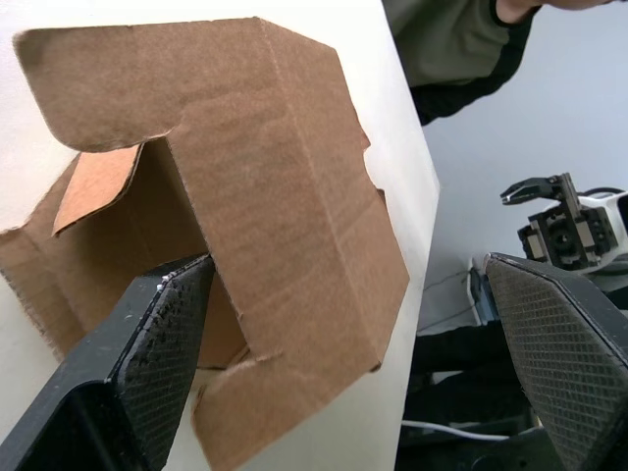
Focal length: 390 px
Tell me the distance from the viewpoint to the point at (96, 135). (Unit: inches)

About 3.2 in

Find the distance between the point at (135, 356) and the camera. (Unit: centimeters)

About 6.1 cm

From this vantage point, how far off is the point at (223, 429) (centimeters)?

About 9.4 cm

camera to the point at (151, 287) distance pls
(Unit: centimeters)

About 7.4 cm

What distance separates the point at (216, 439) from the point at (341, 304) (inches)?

About 1.9 in

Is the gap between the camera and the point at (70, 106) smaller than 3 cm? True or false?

False

